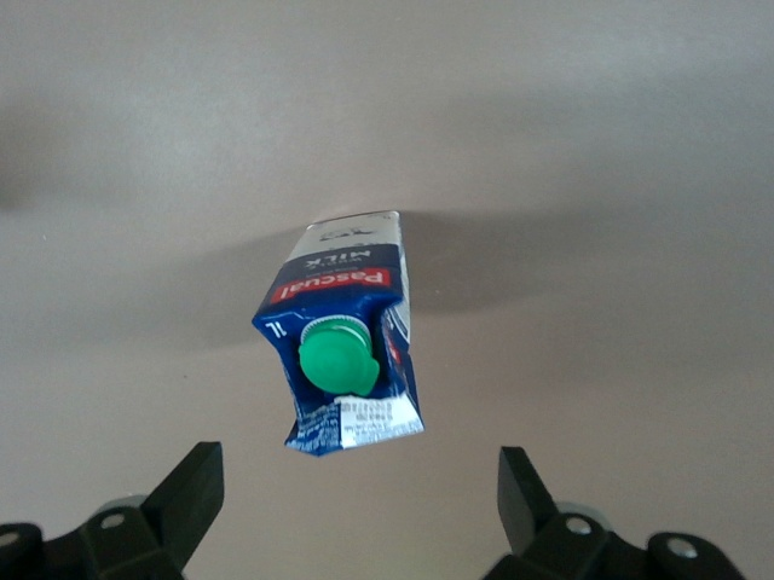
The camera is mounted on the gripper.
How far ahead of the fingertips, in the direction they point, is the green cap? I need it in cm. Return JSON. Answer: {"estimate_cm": 3.8}
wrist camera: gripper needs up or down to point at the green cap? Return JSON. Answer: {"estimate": "up"}
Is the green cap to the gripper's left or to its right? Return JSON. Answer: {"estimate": "left"}
